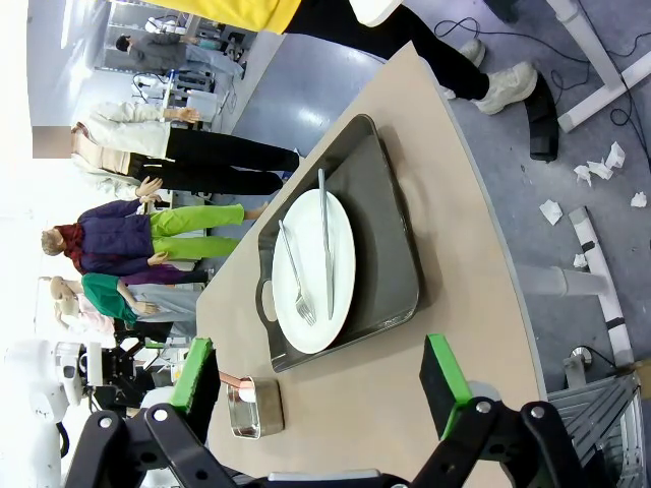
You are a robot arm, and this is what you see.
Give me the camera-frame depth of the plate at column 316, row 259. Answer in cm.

58.2 centimeters

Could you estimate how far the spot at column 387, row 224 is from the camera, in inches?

18.2 inches

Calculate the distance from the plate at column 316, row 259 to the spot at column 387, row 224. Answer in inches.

6.2 inches

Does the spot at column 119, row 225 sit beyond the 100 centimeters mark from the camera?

Yes

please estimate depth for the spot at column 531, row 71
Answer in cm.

107.5 centimeters

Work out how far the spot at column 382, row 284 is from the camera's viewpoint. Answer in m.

0.460 meters

